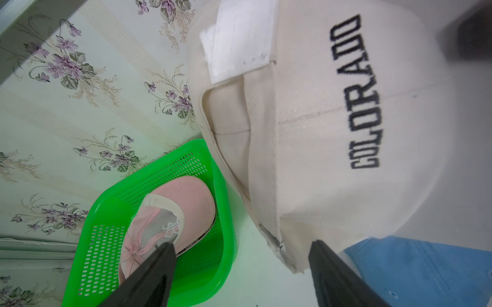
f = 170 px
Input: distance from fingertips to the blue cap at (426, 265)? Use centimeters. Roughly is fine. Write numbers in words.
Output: twenty centimetres
